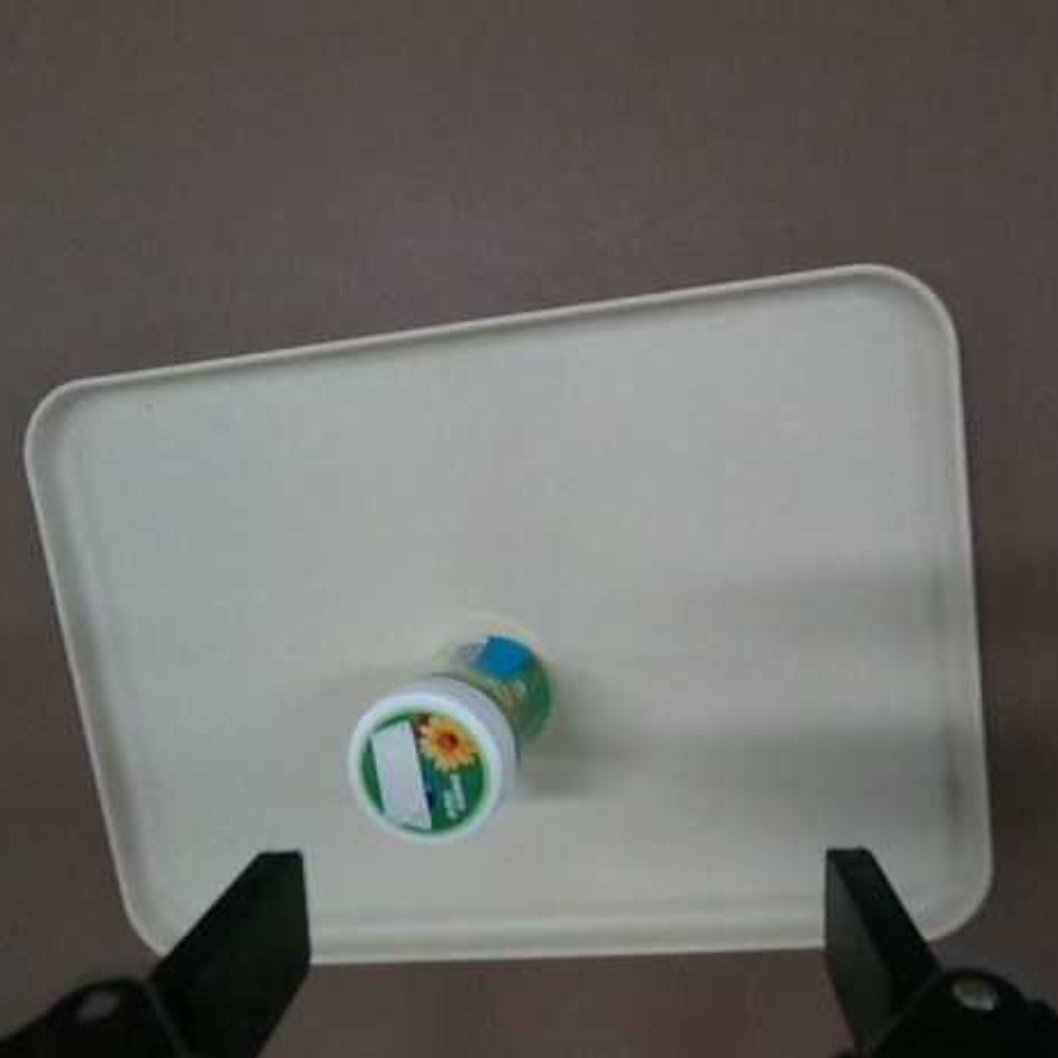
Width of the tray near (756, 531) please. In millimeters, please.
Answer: 275 millimeters
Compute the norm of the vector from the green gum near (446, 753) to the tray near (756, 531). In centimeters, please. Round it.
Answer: 15 centimeters
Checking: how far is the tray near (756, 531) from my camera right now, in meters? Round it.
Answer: 0.35 meters
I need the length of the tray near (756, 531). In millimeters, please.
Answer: 388 millimeters
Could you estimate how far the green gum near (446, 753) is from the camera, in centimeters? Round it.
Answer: 29 centimeters
